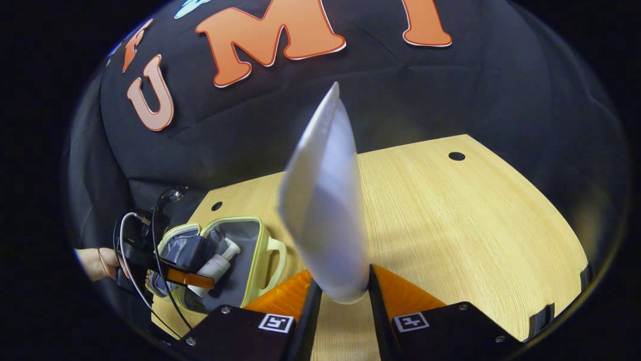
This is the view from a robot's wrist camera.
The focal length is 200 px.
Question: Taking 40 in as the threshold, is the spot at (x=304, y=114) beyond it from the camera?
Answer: no

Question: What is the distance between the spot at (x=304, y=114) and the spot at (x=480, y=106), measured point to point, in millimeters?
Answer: approximately 613 mm

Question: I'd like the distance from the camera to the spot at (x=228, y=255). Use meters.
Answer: approximately 0.397 m

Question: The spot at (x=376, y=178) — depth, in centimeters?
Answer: approximately 52.9 cm

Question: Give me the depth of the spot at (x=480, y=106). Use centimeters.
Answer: approximately 44.9 cm

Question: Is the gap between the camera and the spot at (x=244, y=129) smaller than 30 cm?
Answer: no

